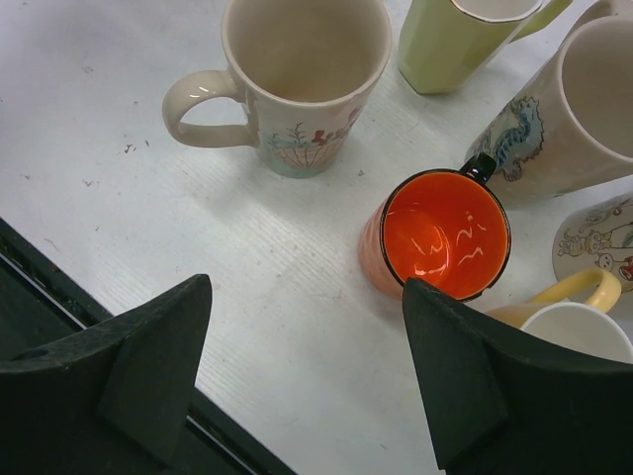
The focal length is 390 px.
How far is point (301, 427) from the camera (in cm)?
30.0
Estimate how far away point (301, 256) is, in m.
0.324
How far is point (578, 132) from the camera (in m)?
0.213
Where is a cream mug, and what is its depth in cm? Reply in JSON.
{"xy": [561, 139], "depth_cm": 22.5}
